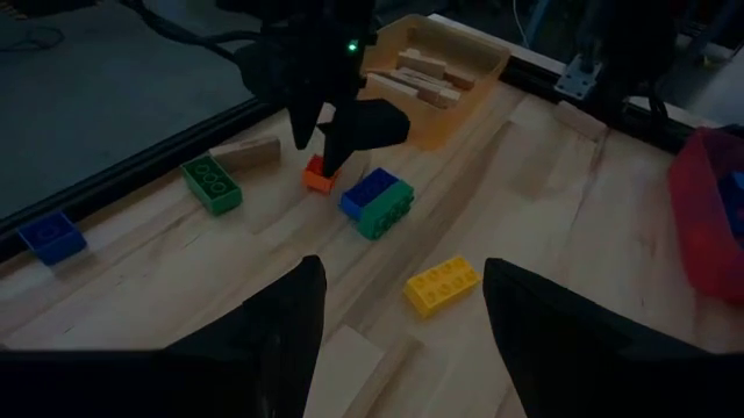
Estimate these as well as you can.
To crop the yellow brick seen at (437, 286) out of this picture while leaving the orange brick seen at (316, 181) in, which edge, right or left, should the crop come from?
right
If a pointer landed on the green brick seen at (213, 186) when it was meant for the yellow brick seen at (437, 286), which direction would correct it, left or right?
right
